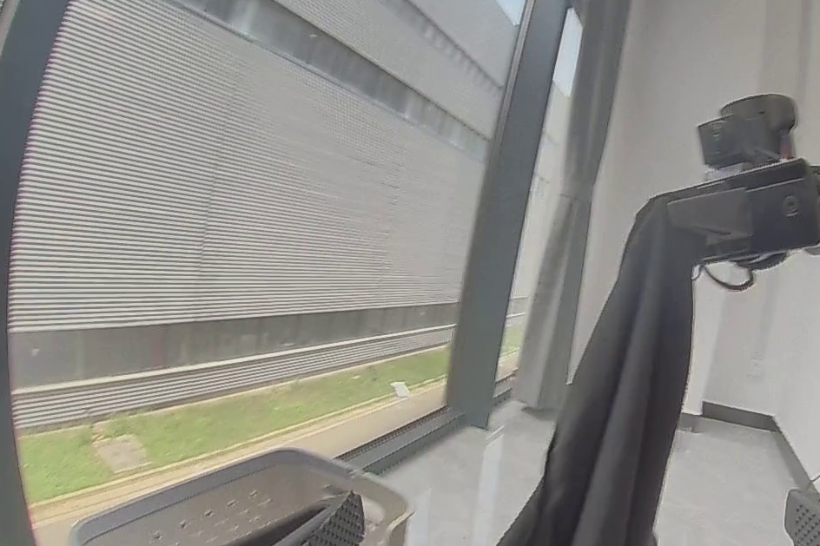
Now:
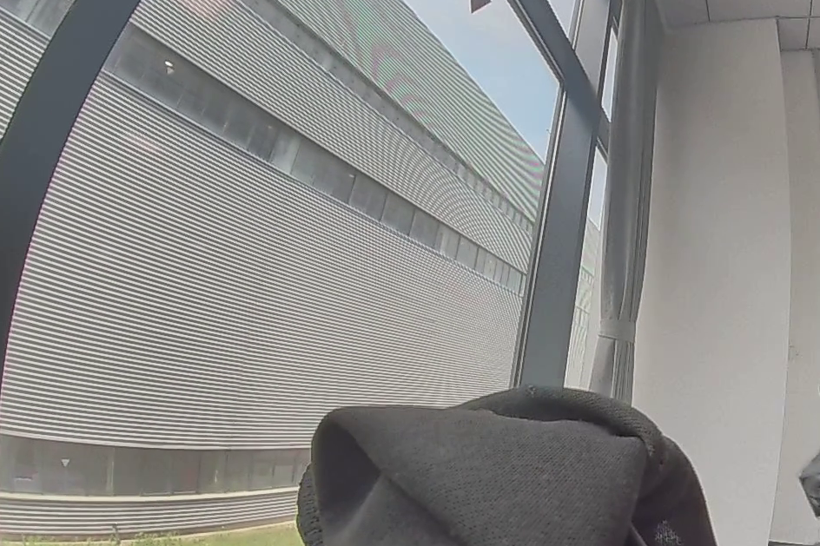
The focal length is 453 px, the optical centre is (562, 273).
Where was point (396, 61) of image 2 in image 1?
out of view
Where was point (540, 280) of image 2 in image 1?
[503, 144]
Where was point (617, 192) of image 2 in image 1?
[588, 57]
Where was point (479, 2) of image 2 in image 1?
out of view
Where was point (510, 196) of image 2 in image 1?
[478, 58]
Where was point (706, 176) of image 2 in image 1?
[679, 51]
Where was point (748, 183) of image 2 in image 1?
[719, 62]
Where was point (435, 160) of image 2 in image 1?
[404, 14]
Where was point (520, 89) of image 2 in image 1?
out of view
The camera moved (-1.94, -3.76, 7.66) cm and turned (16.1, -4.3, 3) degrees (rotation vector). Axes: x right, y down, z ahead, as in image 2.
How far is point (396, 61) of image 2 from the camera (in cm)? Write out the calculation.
Same point in image 1: out of view, so can't triangulate
Depth by eye ≈ 97.9 cm
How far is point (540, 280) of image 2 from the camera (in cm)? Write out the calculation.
Same point in image 1: (503, 144)
Lens distortion: small
Without the rotation = (503, 144) rotated by (-16.1, 4.3, -3) degrees = (536, 277)
Disparity in x = 536 − 540 = -4 px, too small to triangulate
Depth by eye ≈ 160.4 cm
